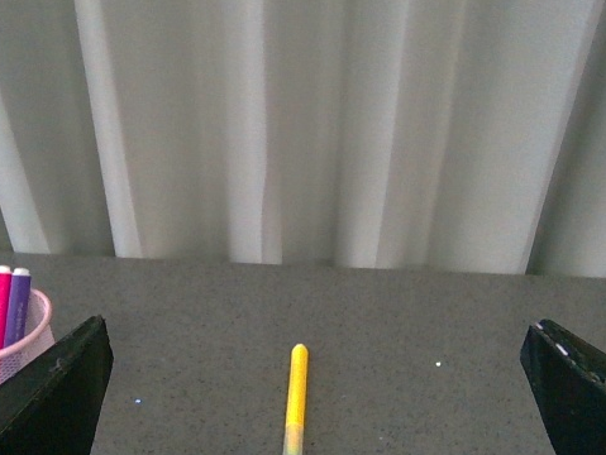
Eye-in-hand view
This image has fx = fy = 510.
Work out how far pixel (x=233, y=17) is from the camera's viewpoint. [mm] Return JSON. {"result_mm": 516}
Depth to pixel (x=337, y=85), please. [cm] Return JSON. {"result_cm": 57.8}
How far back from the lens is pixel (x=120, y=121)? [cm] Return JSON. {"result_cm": 54.3}
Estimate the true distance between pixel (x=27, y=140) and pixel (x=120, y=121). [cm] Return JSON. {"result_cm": 12.5}
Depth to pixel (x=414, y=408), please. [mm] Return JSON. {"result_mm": 450}
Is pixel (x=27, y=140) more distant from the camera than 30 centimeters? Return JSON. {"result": true}
